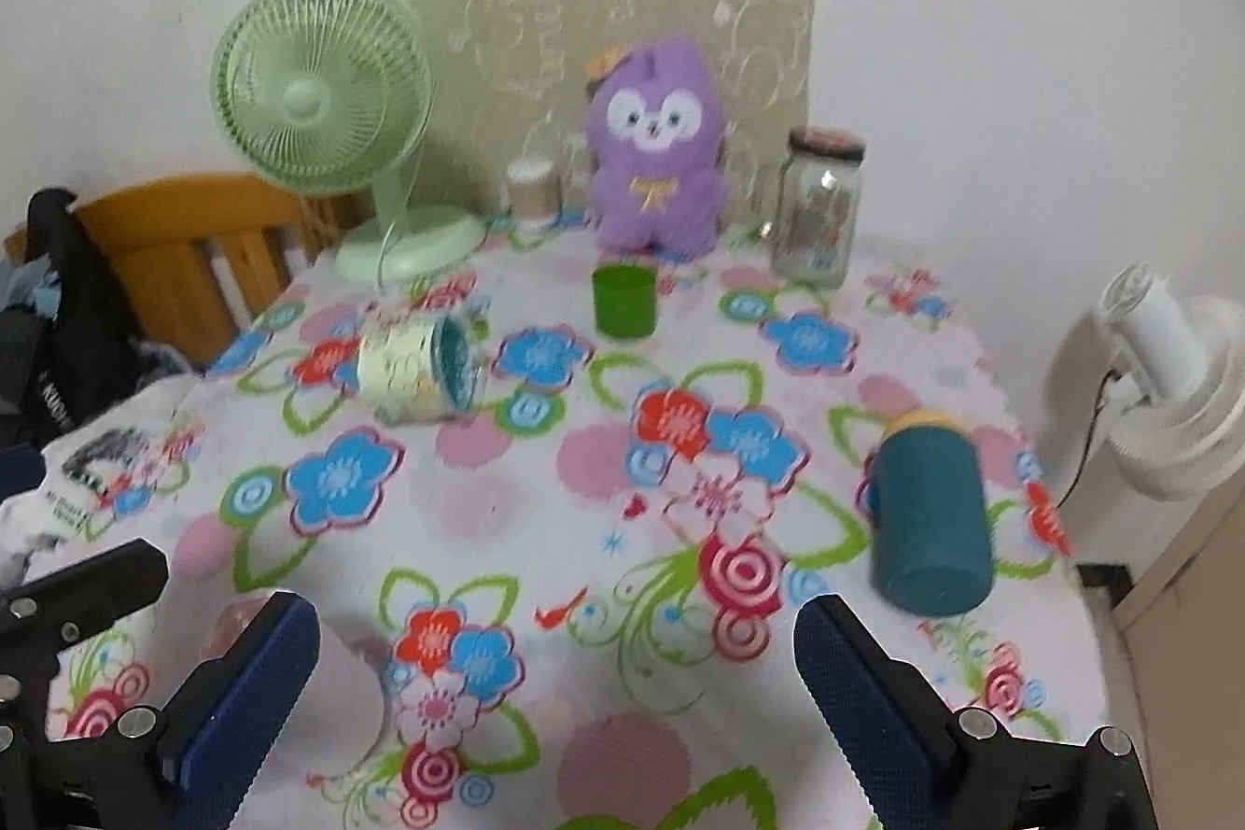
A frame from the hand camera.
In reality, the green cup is 48 mm wide.
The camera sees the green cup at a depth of 419 mm.
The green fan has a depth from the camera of 384 mm.
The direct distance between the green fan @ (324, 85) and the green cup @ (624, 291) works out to 306 mm.
